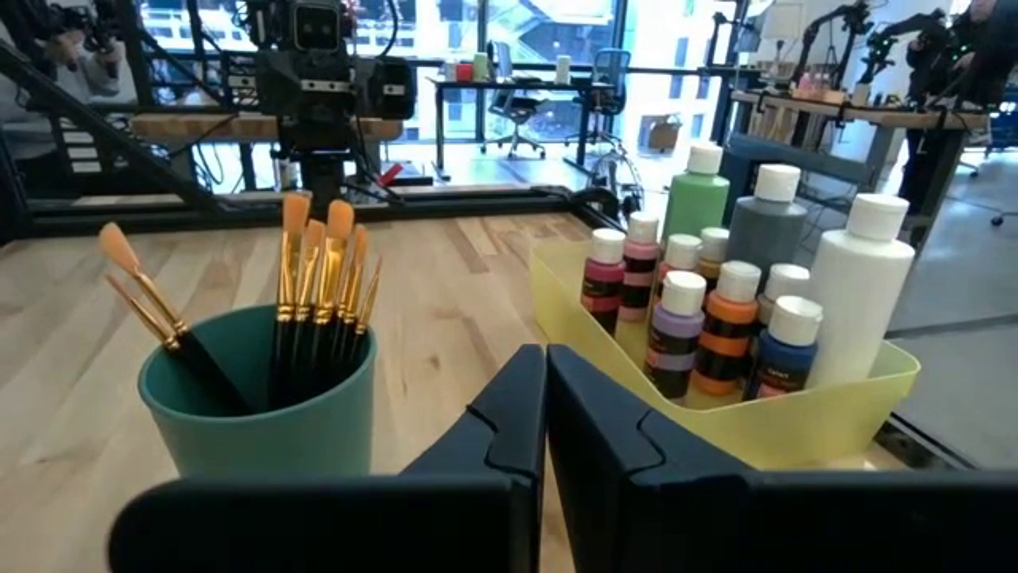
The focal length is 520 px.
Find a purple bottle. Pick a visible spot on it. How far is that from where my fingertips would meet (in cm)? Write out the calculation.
Where the fingertips would meet: pixel (557, 369), depth ≈ 10.9 cm
Purple bottle: pixel (676, 319), depth ≈ 37.5 cm
Ahead = object depth − fingertip depth = 37.5 − 10.9 = 26.6 cm
Right of the fingertips ≈ 11.2 cm
Down from the fingertips ≈ 0.9 cm
Straight-line distance = √(ahead² + right² + down²) = √(26.6² + 11.2² + 0.9²) = 28.9 cm
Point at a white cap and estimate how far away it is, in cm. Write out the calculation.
Position in the image: (792, 327)
Edges: (788, 344), (803, 297)
Size in the image = √((803 − 788)² + (344 − 297)²) = 49 px
Real size ≈ 3.0 cm
Depth = focal length × real size / size in the image = 520 × 3.0 / 49 = 31.8 cm
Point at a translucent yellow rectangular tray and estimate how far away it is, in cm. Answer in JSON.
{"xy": [804, 428], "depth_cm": 30.8}
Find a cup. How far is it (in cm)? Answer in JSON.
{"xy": [306, 440], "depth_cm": 18.3}
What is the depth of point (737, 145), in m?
3.534
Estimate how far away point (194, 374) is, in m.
0.211
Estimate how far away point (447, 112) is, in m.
4.816
